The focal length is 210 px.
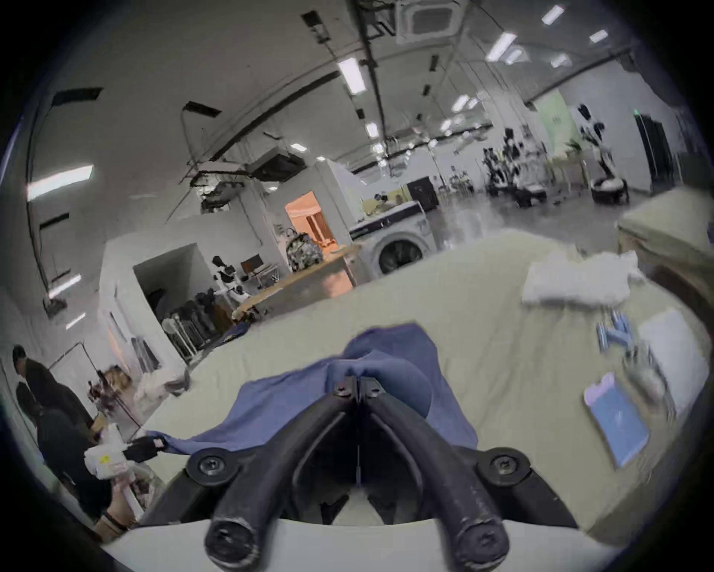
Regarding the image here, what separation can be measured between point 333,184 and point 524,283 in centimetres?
645.5

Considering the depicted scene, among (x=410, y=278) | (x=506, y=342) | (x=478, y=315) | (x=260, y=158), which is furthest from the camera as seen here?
(x=260, y=158)

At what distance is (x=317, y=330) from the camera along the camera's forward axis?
0.860m

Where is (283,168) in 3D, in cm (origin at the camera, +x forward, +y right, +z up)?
(521.2, -208.3, 335.4)

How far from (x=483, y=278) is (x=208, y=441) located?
3.357 ft

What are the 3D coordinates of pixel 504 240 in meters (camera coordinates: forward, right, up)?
(0.795, 0.671, 0.206)

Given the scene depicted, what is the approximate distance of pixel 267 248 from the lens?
6315 millimetres

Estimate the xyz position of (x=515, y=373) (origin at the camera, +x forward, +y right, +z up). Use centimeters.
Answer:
(28.9, 28.4, -15.6)

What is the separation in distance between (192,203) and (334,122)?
18.476 feet

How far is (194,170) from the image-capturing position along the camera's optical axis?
4.062m

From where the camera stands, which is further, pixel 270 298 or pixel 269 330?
pixel 270 298

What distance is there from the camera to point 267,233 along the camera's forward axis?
6.154 metres

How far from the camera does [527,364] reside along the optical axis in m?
0.286

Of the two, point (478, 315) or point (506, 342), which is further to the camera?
point (478, 315)

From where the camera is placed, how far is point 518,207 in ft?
10.223

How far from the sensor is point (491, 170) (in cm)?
479.6

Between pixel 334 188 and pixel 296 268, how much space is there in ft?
17.317

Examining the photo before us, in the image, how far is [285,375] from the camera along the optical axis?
2.047 feet

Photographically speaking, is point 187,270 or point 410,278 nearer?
point 410,278

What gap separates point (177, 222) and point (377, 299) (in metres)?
5.785

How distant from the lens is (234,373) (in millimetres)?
778

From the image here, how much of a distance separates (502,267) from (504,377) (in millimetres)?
467

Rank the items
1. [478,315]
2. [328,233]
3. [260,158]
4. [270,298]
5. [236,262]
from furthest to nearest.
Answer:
[328,233] → [236,262] → [260,158] → [270,298] → [478,315]
